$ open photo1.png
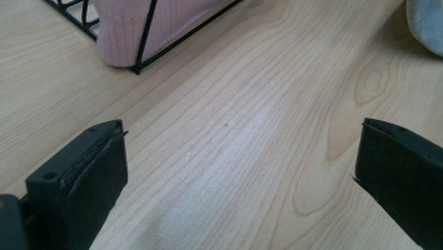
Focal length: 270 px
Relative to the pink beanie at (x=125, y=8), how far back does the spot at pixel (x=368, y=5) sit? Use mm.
113 mm.
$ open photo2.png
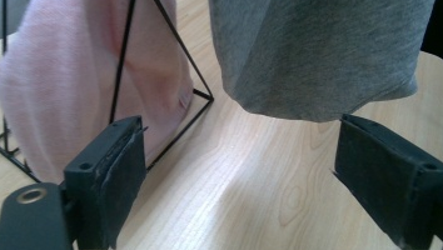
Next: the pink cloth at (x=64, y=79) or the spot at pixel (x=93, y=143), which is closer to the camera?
The spot at pixel (x=93, y=143).
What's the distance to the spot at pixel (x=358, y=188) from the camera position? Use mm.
92 mm.
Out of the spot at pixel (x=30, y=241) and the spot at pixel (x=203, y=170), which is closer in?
The spot at pixel (x=30, y=241).
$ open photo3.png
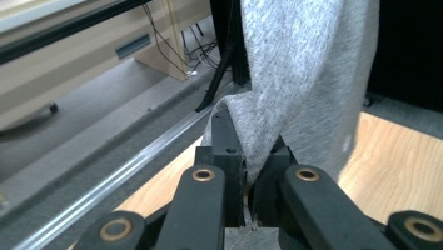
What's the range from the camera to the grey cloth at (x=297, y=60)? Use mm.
90 mm.
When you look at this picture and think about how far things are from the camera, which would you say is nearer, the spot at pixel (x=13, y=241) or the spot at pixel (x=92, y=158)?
The spot at pixel (x=13, y=241).
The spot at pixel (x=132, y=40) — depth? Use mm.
1391 mm.
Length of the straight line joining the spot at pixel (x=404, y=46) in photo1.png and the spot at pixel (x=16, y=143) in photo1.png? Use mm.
307 mm.
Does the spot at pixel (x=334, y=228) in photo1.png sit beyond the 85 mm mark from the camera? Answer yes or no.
Yes.
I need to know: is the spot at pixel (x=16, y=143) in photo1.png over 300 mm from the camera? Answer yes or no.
No.
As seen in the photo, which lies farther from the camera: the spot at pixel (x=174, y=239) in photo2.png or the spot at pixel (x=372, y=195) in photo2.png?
The spot at pixel (x=174, y=239) in photo2.png.
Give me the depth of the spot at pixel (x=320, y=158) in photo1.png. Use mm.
175 mm.
